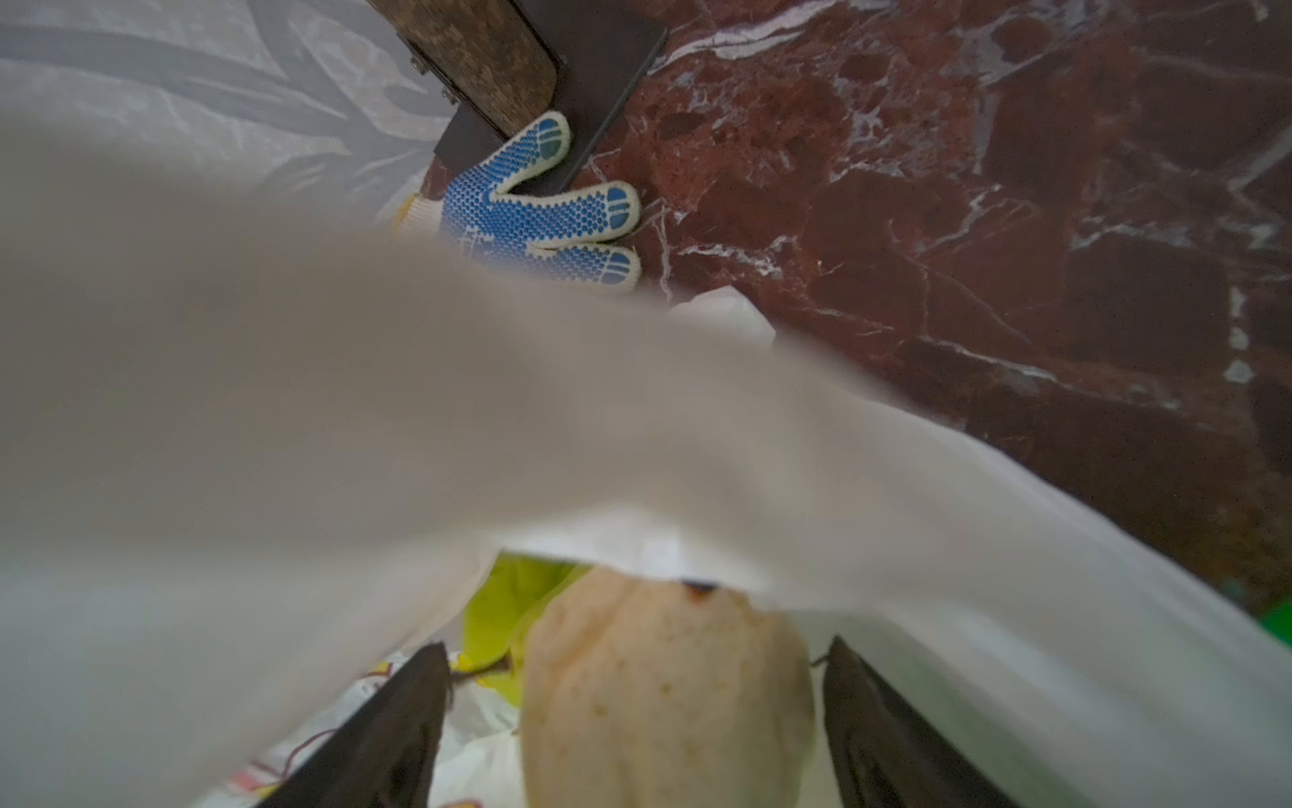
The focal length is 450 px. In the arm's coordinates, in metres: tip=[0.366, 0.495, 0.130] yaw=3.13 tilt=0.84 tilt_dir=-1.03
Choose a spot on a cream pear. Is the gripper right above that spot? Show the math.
Cream pear: at (664, 699)
Going straight down, the gripper lands at: (634, 665)
Offset right in the image ≈ 0.008 m
Offset up in the image ≈ -0.005 m
Image right, in the arm's axes = (cos(yaw), sin(yaw)) = (cos(3.13), sin(3.13)) = (-1.000, 0.012)
Image up, in the arm's axes = (-sin(yaw), cos(yaw)) = (-0.012, -1.000)
Move = offset right * image right + offset up * image up = 0.008 * (-1.000, 0.012) + (-0.005) * (-0.012, -1.000) = (-0.008, 0.005) m
Goal = tip + move = (0.366, 0.495) + (-0.008, 0.005) = (0.358, 0.500) m
Distance to move = sqrt((-0.008)^2 + 0.005^2) = 0.009 m
Lined up (within 0.02 m)? 0.009 < 0.02, so yes
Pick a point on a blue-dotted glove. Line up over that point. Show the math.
Blue-dotted glove: at (531, 209)
Going straight down, the gripper lands at: (634, 665)
Offset right in the image ≈ -0.128 m
Offset up in the image ≈ 0.202 m
Image right, in the arm's axes = (cos(yaw), sin(yaw)) = (cos(3.13), sin(3.13)) = (-1.000, 0.012)
Image up, in the arm's axes = (-sin(yaw), cos(yaw)) = (-0.012, -1.000)
Move = offset right * image right + offset up * image up = -0.128 * (-1.000, 0.012) + 0.202 * (-0.012, -1.000) = (0.126, -0.204) m
Goal = tip + move = (0.366, 0.495) + (0.126, -0.204) = (0.492, 0.291) m
Distance to move = sqrt(0.126^2 + (-0.204)^2) = 0.240 m
Lined up already (within 0.02 m)? 0.240 >= 0.02, so no
